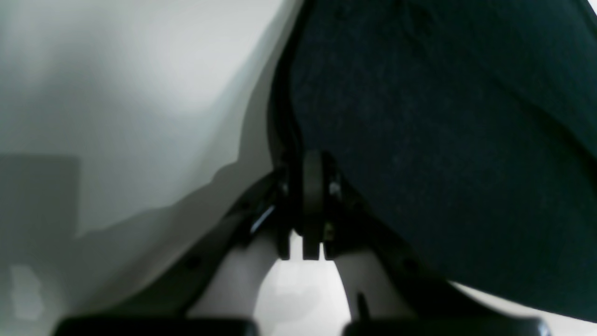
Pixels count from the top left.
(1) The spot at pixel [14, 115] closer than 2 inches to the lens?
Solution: no
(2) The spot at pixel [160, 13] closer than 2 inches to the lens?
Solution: no
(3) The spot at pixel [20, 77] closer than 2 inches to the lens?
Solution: no
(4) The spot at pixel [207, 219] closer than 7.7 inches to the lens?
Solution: yes
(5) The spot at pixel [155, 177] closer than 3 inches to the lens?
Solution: no
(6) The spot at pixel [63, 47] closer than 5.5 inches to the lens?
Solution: yes
